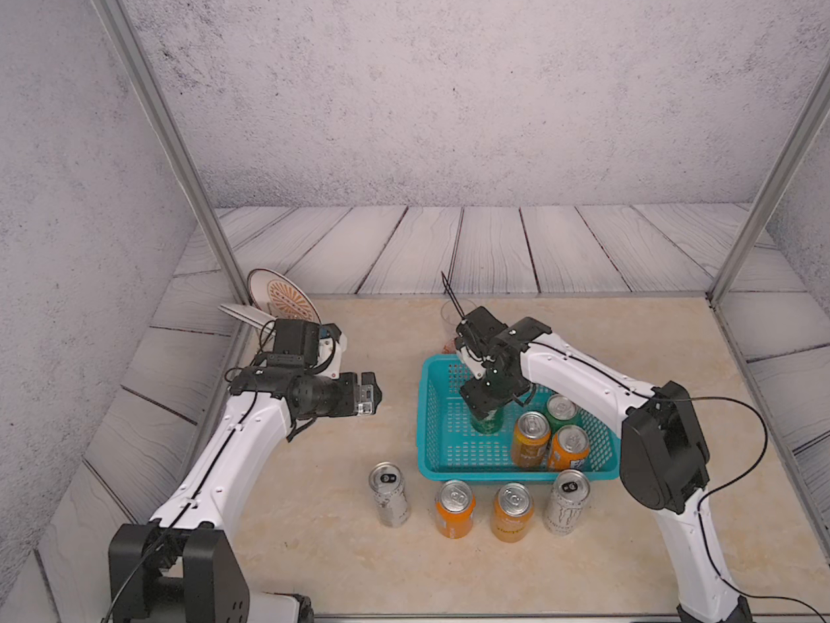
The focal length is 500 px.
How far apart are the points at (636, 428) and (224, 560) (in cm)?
41.8
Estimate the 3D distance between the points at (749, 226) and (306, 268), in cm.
101.8
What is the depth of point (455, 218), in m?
1.098
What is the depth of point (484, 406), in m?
0.848
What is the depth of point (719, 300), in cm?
125.3
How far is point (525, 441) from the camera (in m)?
0.861
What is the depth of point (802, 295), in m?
0.969
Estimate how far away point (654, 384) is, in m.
0.587
